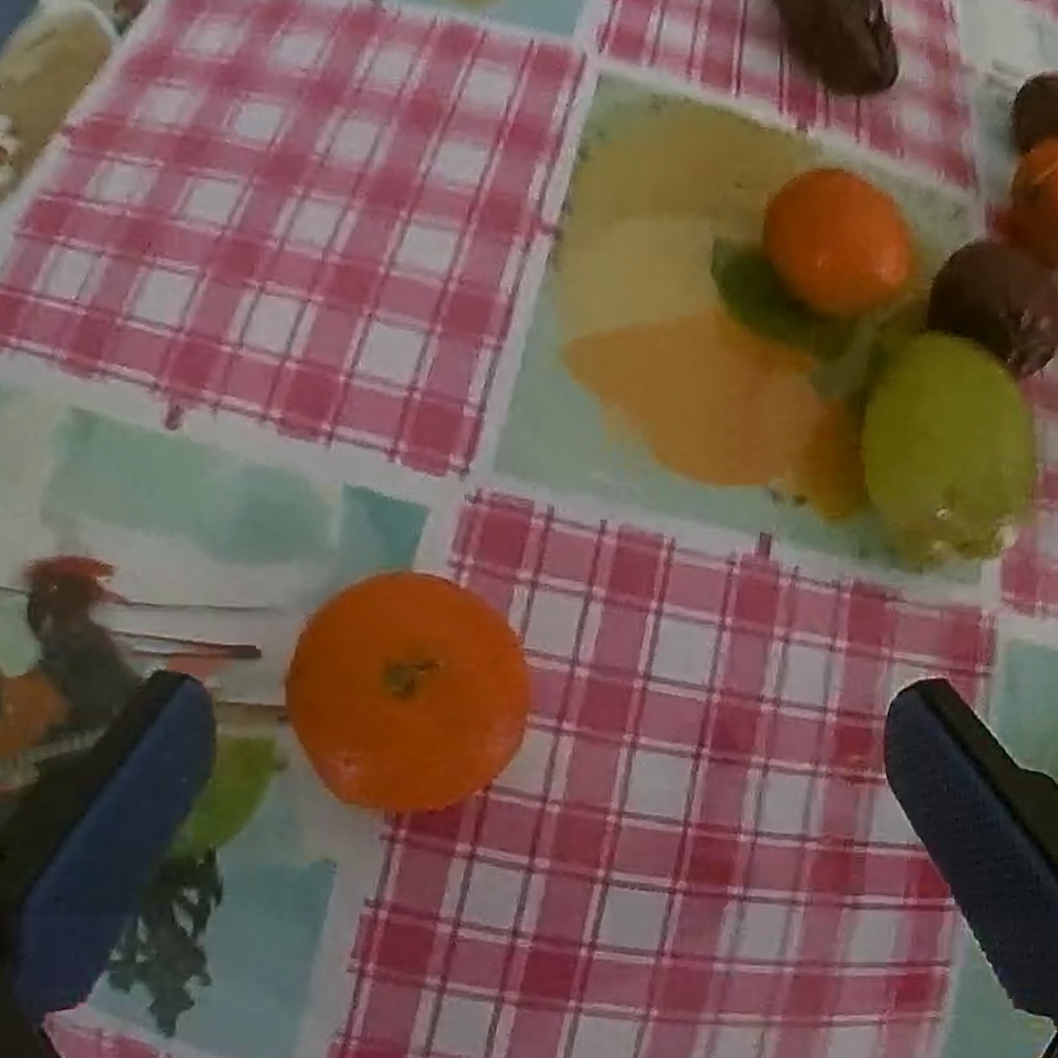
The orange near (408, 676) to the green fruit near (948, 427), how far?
The distance is about 4.2 inches.

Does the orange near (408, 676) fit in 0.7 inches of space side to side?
no

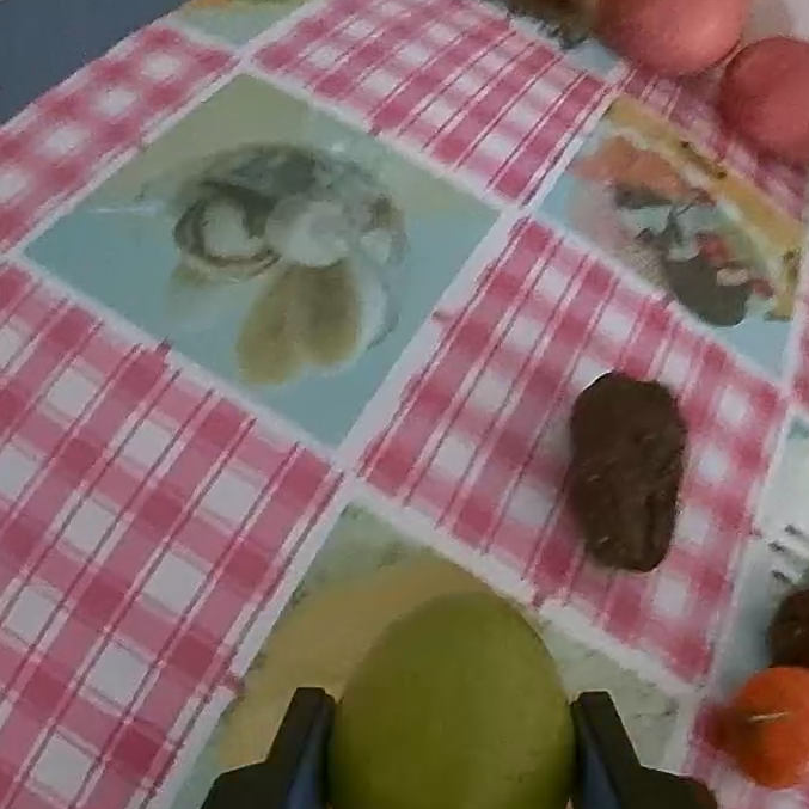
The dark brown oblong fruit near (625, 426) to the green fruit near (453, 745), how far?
The distance is about 4.7 inches.

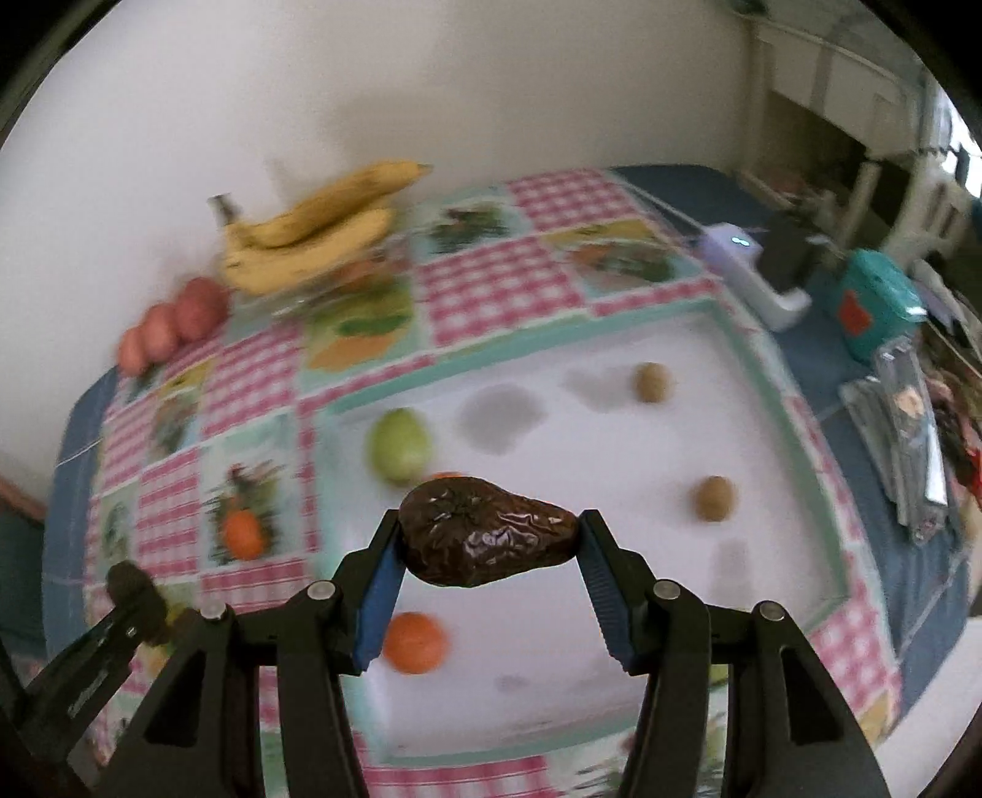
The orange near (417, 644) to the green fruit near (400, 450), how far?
The distance is about 4.2 inches.

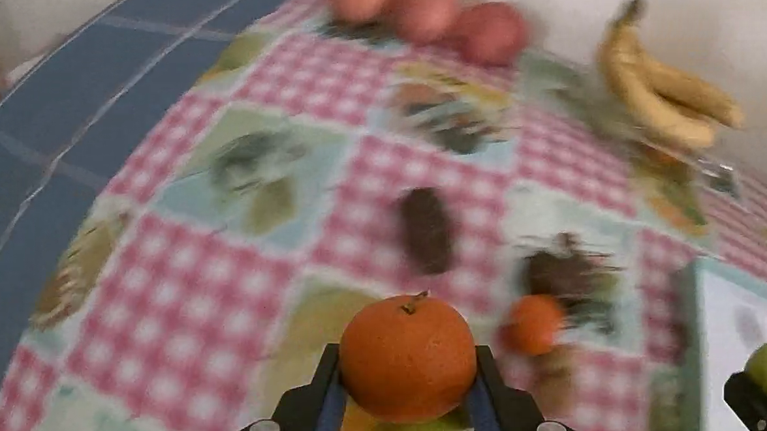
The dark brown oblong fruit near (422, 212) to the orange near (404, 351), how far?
The distance is about 6.0 inches.

